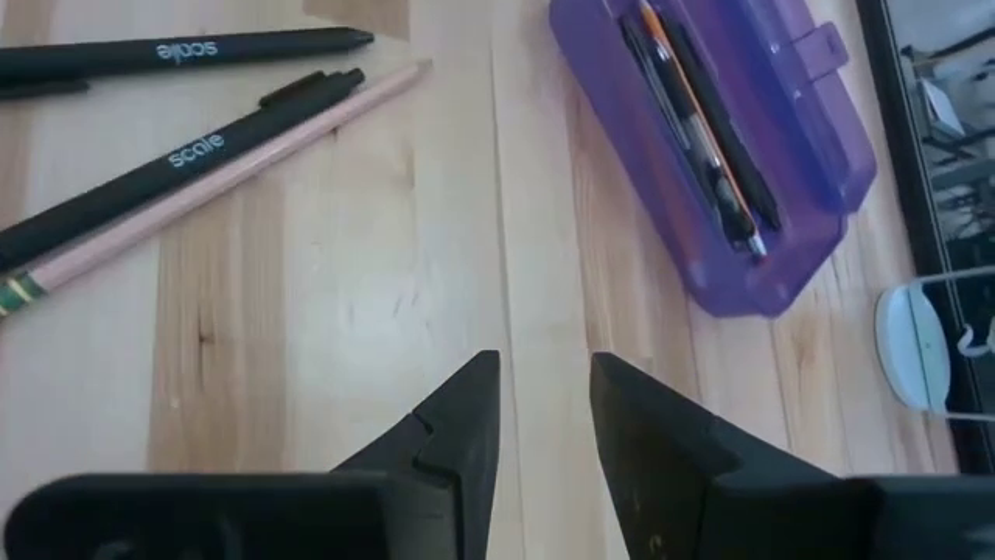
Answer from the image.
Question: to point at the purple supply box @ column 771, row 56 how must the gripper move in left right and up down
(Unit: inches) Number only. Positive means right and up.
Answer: [+6.6, +3.1]

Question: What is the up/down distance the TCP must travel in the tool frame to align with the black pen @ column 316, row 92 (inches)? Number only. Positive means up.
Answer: +2.2

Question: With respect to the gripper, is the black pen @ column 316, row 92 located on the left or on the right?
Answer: left

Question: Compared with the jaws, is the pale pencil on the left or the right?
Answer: left

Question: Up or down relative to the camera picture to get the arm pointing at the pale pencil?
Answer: up

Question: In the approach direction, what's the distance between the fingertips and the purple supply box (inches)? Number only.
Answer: 10.3

